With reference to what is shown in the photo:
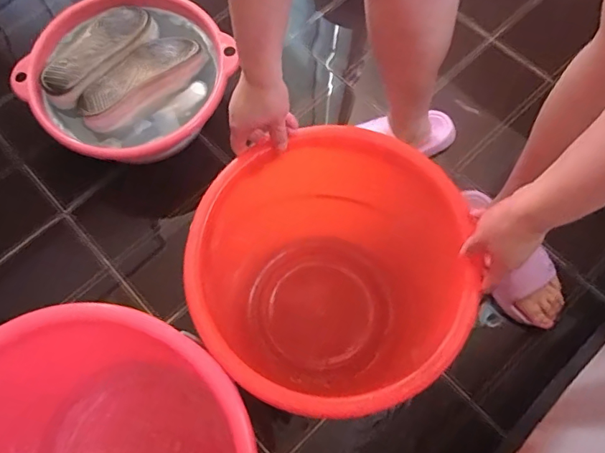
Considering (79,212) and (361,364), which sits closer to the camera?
(361,364)

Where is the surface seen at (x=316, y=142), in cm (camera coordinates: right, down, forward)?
(1.8, -11.3, 65.7)

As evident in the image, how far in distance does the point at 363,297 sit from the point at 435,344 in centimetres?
14.2

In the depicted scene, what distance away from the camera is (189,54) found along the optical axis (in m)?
0.871

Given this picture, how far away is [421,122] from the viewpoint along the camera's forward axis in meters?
0.895

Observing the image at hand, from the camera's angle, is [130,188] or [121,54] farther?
[130,188]

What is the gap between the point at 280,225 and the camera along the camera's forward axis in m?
0.864

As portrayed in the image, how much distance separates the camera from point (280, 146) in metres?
0.607

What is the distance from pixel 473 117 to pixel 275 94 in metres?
1.650

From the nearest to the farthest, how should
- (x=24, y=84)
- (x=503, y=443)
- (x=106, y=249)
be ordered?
(x=503, y=443), (x=24, y=84), (x=106, y=249)

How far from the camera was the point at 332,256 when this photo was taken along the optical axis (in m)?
0.866

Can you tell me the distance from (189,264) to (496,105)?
1.763 meters

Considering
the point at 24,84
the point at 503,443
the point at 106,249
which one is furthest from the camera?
the point at 106,249

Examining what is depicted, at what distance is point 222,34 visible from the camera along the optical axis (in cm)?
86.6

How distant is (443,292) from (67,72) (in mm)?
761

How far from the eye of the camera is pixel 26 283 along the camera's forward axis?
114.7 cm

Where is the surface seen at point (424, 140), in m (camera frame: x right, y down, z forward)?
(0.236, -0.167, 0.954)

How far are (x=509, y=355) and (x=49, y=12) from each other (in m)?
1.448

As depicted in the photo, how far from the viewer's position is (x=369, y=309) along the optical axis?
82.6 centimetres

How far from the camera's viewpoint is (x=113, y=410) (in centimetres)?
71.1

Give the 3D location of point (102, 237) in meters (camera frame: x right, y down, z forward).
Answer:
(-0.400, 0.022, 0.923)

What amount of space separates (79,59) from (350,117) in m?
1.853
